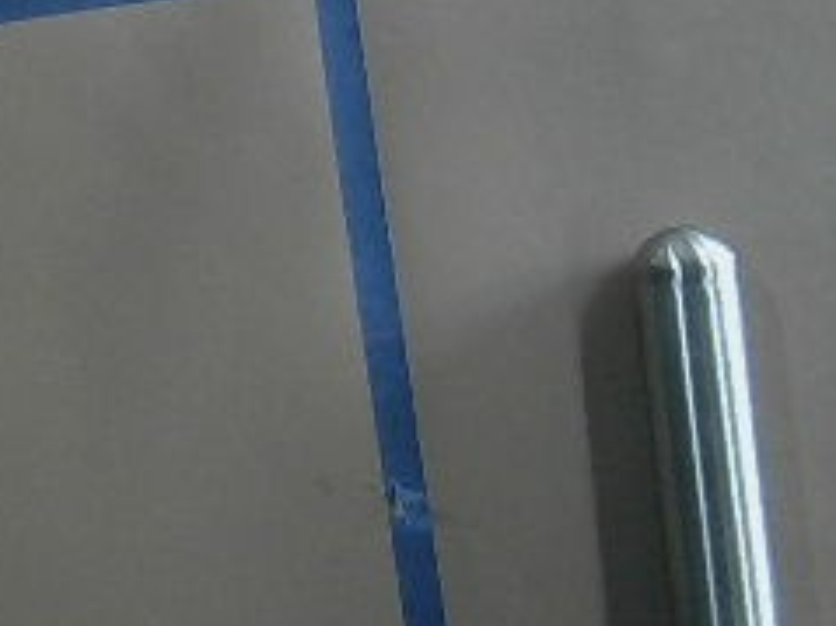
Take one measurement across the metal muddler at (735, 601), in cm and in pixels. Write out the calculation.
Actual size: about 2.2 cm
Edge pixels: (680, 608), (777, 596)
Size in the image = sqrt((777 - 680)^2 + (608 - 596)^2) = 98 px
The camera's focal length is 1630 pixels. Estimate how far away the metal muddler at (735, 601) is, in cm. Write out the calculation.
Depth = focal length * actual size / size in the image = 1630 * 2.2 / 98 = 36.6 cm
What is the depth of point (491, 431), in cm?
39.1
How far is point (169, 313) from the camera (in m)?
0.393
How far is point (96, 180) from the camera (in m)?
0.394
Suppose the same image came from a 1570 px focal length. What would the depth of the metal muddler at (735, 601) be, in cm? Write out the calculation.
Depth = focal length * actual size / size in the image = 1570 * 2.2 / 98 = 35.2 cm
